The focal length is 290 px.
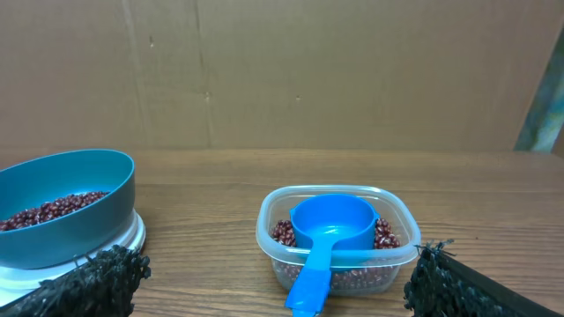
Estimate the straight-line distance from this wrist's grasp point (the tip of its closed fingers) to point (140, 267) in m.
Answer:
0.05

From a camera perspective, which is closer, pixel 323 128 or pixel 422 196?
pixel 422 196

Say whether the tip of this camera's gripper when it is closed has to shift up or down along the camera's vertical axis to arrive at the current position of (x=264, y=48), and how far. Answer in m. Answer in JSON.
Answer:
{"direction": "up", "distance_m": 0.245}

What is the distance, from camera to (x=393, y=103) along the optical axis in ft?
1.91

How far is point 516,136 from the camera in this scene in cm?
59.5

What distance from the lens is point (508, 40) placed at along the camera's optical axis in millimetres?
520

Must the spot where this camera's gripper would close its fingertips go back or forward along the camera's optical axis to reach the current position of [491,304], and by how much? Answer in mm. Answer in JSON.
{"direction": "back", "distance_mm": 32}

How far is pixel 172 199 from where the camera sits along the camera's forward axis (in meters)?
0.46

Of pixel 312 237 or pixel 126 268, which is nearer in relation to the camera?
pixel 126 268

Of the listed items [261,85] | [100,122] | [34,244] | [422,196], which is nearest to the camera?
[34,244]

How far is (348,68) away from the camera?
1.835ft

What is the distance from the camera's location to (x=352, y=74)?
1.849 ft

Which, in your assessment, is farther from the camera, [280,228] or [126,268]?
[280,228]

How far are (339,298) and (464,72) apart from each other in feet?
1.64

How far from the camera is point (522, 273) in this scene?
314 mm

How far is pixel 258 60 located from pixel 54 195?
0.40 m

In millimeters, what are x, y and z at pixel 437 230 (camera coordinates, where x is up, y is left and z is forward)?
(-98, -212, 380)

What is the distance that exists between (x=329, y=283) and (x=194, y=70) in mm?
503

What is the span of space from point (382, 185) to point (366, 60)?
24.4 centimetres

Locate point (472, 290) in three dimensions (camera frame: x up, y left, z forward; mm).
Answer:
(-32, -47, 69)

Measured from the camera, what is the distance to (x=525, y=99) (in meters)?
0.56

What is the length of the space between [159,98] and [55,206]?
32.3cm

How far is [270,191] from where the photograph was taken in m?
0.48

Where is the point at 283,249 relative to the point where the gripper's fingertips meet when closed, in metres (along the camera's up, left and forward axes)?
(-0.048, -0.004, 0.160)

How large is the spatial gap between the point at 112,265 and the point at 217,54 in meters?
0.54

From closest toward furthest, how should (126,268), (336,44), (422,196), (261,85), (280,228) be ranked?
(126,268), (280,228), (422,196), (336,44), (261,85)

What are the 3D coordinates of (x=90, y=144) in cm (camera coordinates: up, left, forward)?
(2.9, 44.1, 66.1)
